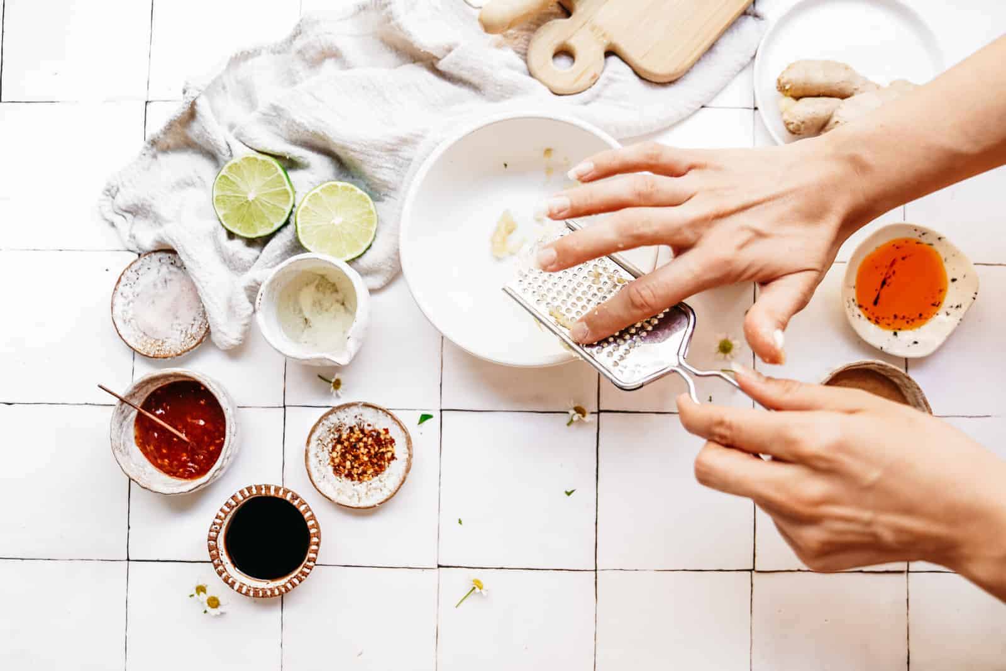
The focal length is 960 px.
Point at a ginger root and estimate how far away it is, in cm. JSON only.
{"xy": [829, 95], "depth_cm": 62.2}
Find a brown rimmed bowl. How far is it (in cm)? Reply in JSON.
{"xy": [137, 457], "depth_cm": 62.2}
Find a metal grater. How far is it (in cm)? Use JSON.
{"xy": [622, 347], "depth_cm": 52.3}
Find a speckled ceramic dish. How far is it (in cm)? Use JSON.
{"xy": [937, 322], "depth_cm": 62.6}
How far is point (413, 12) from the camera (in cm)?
63.1
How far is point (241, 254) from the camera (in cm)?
62.7
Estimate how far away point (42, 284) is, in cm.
65.3
